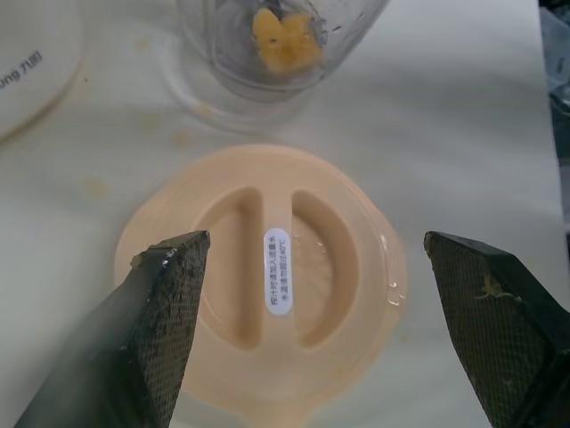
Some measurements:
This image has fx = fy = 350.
**Point [22, 121] closer than 80 mm to the lens? Return a boolean.**
False

**Determine whether point [358, 263] is located at a distance greater than 400 mm from the camera. Return a boolean.**
False

**What's the camera's distance to point [378, 289]? Measure in mm. Just the number.**
166

